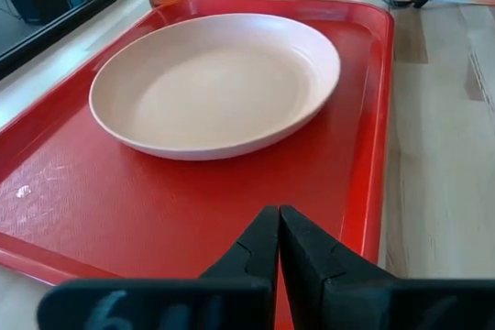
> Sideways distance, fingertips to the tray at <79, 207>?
left: 15.0 cm
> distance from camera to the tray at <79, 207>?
23.7 cm
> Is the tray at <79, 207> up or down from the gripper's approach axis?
down
